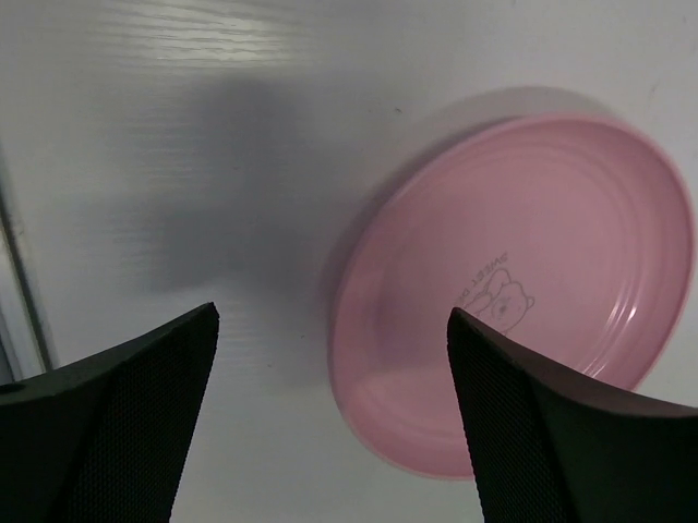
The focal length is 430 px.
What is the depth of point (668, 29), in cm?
18.8
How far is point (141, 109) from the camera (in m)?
0.153
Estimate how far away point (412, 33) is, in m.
0.164
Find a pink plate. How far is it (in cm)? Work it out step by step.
Position in the image: (549, 226)
Edges: (333, 382), (684, 190)
Apparent size = sqrt((684 - 333)^2 + (382 - 190)^2) = 400 px
True size: about 19.5 cm
Distance = focal length * true size / apparent size = 430 * 19.5 / 400 = 21.0 cm
